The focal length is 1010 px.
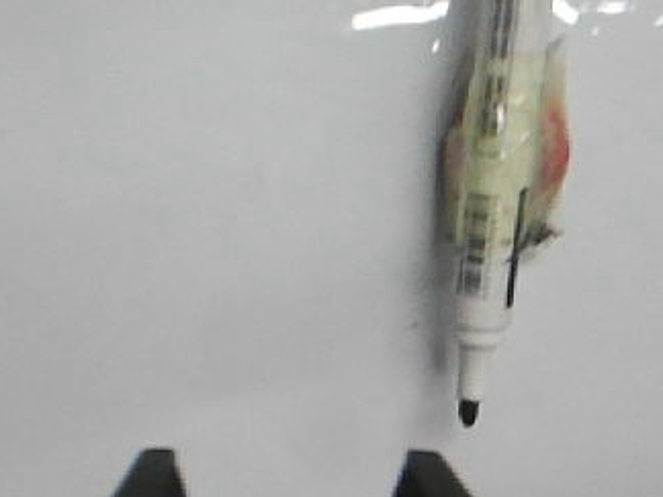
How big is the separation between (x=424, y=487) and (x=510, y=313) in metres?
0.135

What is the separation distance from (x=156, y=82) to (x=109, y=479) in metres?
0.102

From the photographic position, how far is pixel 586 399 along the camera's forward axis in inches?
10.41

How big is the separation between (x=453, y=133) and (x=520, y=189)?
0.068ft

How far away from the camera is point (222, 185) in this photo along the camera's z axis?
24.2cm

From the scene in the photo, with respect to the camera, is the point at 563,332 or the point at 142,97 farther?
the point at 563,332

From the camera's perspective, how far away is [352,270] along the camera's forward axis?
250 millimetres

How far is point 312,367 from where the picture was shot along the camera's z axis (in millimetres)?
256

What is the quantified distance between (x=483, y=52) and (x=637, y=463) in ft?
0.395

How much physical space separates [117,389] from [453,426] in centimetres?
8.7

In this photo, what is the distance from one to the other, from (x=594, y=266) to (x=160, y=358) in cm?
11.1

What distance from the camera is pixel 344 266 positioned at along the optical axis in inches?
9.83

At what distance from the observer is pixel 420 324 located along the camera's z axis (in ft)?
0.838

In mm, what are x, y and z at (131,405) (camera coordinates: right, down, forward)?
(-50, 40, 254)

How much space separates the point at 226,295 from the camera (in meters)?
0.249

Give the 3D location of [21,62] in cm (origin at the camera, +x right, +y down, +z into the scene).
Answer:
(-7.2, -4.3, 23.1)

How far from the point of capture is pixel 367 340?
255 millimetres

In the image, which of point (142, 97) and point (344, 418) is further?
point (344, 418)

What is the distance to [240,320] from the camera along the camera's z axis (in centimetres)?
25.1

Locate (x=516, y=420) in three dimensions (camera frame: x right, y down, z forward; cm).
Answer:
(4.8, 4.4, 26.4)
